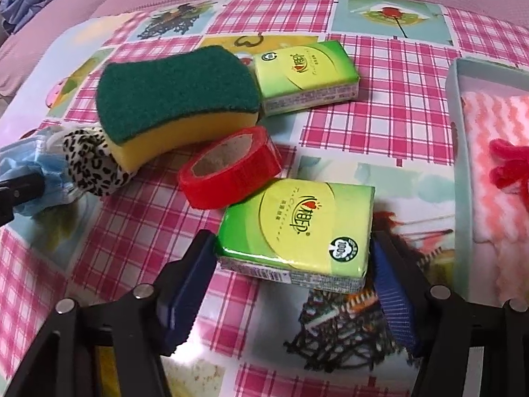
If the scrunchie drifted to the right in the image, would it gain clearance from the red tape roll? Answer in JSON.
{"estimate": "no"}

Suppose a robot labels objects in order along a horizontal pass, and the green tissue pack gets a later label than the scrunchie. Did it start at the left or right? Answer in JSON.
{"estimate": "left"}

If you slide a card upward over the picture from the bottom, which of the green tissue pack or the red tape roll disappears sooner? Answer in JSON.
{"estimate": "the green tissue pack"}

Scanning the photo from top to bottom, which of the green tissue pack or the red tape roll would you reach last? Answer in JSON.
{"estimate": "the green tissue pack"}

